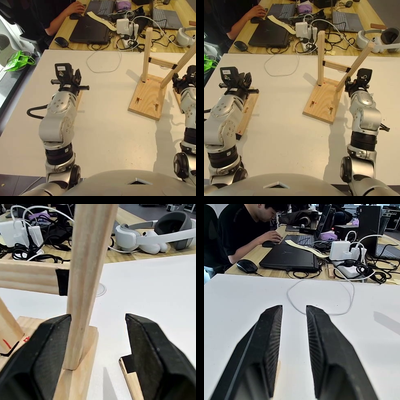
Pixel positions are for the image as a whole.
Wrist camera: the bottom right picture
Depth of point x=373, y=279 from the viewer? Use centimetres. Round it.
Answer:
48 cm
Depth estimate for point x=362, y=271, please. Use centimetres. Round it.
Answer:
48 cm
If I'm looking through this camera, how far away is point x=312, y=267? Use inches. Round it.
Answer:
20 in
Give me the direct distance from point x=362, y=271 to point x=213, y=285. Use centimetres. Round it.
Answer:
52 cm
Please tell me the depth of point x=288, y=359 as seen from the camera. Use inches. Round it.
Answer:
9 in
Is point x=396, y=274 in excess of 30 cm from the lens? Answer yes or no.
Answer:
yes
